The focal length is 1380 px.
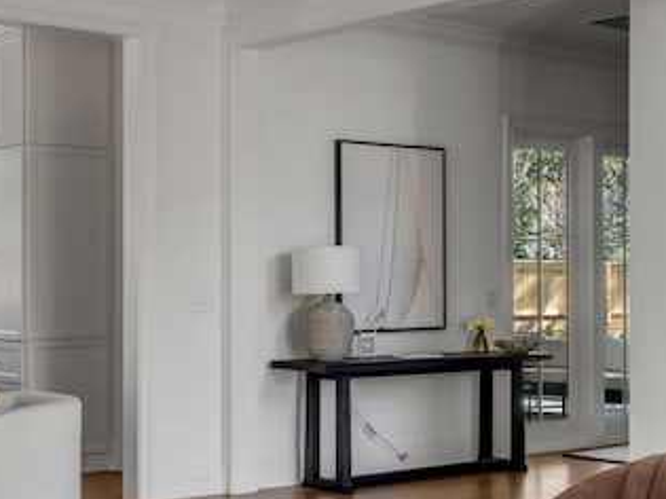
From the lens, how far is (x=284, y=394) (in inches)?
322

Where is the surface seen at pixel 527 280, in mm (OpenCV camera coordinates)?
(1327, 209, 9372)

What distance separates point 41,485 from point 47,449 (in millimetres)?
156

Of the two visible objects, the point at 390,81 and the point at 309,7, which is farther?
the point at 390,81

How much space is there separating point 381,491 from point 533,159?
8.88 feet

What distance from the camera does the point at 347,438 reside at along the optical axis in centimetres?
787

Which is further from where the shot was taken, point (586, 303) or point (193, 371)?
point (586, 303)

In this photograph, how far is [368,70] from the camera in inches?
337

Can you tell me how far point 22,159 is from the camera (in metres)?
8.47

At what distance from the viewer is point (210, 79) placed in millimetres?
7848

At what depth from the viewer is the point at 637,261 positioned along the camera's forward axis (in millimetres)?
6350

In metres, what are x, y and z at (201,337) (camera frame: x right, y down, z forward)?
(-0.74, 0.50, 7.83)

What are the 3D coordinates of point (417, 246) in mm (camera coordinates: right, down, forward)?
(537, -20, 8751)

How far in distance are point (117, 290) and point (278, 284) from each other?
1208 millimetres

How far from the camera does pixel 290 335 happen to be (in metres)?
8.25

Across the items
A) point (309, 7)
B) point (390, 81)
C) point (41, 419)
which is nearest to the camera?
point (41, 419)

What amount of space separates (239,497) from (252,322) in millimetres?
1001

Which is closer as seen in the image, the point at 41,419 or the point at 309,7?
the point at 41,419

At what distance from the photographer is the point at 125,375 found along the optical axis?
783 centimetres

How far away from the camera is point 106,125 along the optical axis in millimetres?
8794

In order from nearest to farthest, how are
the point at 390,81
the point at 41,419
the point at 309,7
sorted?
the point at 41,419
the point at 309,7
the point at 390,81

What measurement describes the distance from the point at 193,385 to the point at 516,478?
6.90 feet

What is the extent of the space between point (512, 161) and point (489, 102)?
1.43 ft
